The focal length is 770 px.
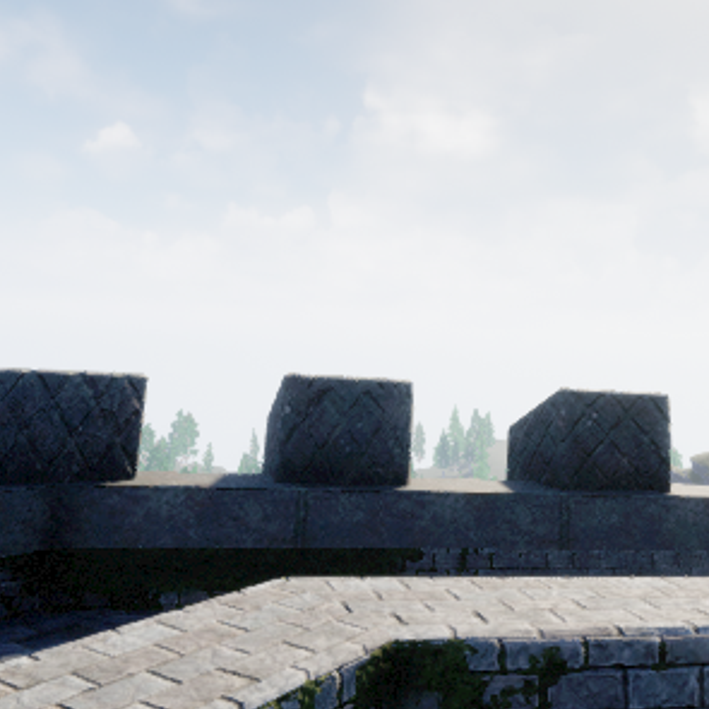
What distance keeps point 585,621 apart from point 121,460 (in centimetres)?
488

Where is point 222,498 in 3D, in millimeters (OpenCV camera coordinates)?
(-1200, 1274, 7490)

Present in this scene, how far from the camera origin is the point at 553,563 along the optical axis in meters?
8.14

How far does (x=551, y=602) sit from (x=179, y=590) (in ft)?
13.5

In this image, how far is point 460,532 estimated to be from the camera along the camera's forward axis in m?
7.94

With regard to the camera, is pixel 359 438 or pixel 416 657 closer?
pixel 416 657

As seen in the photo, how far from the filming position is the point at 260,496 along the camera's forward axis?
7.56m

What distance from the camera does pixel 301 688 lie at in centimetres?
317

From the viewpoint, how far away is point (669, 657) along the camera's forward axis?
3.96 m

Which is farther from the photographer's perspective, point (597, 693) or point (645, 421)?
point (645, 421)

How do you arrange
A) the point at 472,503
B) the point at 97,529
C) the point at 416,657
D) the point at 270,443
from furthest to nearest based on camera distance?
the point at 270,443, the point at 472,503, the point at 97,529, the point at 416,657

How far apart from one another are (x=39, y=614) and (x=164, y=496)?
133 centimetres

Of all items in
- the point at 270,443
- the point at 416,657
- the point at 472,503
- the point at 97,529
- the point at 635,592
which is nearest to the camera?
the point at 416,657

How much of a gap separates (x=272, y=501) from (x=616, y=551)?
3.58 metres

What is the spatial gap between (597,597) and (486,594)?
24.5 inches

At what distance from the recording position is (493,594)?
4.43 meters

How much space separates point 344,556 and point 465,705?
13.2 feet

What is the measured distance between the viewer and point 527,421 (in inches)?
366

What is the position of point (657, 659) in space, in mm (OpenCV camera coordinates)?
(1462, 1428, 3951)

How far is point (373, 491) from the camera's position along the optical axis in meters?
7.77

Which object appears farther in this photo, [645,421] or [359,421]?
[645,421]

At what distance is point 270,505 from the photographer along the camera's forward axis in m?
7.58

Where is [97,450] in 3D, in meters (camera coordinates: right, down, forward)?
(-2.36, 0.84, 7.47)
